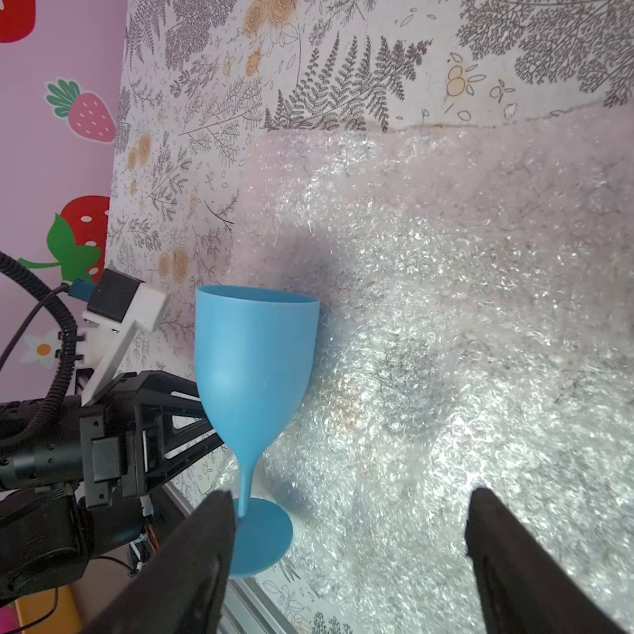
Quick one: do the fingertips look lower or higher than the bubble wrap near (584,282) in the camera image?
lower
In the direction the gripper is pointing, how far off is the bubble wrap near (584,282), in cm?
9.1 centimeters
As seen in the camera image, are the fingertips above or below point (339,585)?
above
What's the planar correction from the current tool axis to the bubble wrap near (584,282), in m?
right: 0.109 meters, up: 0.025 meters
